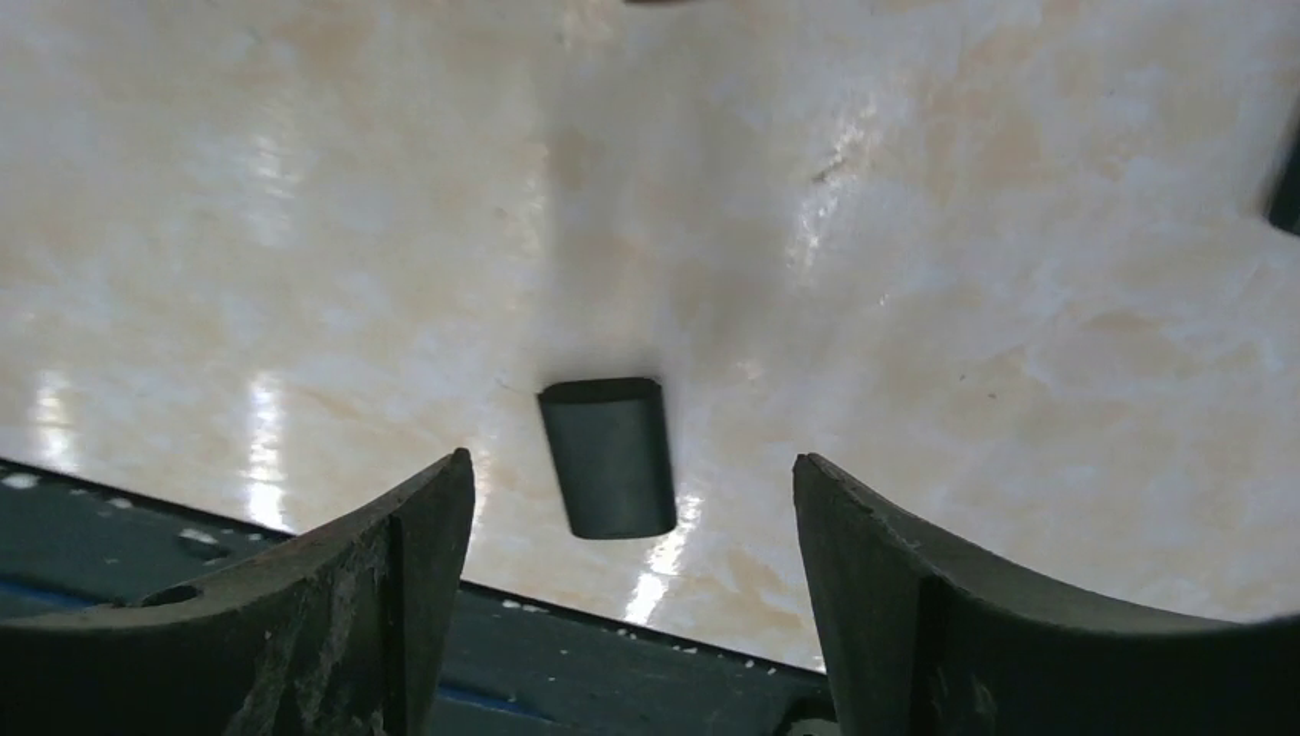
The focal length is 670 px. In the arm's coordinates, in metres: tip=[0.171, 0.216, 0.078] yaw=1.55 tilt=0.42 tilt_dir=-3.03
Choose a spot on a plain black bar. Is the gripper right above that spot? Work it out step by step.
Plain black bar: pixel (603, 414)
Spot straight below the gripper: (647, 349)
Gap right in the picture ≈ -0.014 m
Gap up in the picture ≈ -0.018 m
Picture right, in the arm's axes = (cos(yaw), sin(yaw)) = (cos(1.55), sin(1.55)) = (0.021, 1.000)
Picture up, in the arm's axes = (-sin(yaw), cos(yaw)) = (-1.000, 0.021)
Move = gap right × picture right + gap up × picture up = -0.014 × (0.021, 1.000) + (-0.018) × (-1.000, 0.021) = (0.018, -0.014) m
Target = tip + move = (0.171, 0.216) + (0.018, -0.014) = (0.189, 0.202) m
Distance to move = √(0.018² + (-0.014)²) = 0.023 m
Lined up (within 0.02 m)? 0.023 ≥ 0.02, so no
